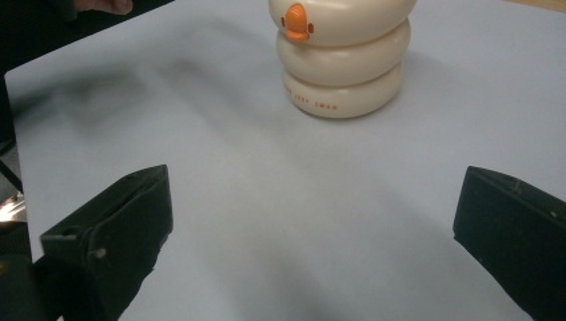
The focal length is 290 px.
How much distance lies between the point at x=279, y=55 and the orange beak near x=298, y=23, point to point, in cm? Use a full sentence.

The orange beak near x=298, y=23 lies at a distance from the point at x=279, y=55 of about 4.6 centimetres.

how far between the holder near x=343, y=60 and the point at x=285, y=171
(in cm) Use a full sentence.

distance from the holder near x=343, y=60 to the point at x=285, y=171 is roughly 8.7 centimetres

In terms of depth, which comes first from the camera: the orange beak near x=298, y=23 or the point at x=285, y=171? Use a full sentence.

In this photo, of the orange beak near x=298, y=23 and the point at x=285, y=171, the one closer to the camera is the orange beak near x=298, y=23.

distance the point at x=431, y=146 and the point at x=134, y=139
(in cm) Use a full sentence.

A straight line from the point at x=431, y=146 to the point at x=134, y=139 would be 25.2 centimetres long.

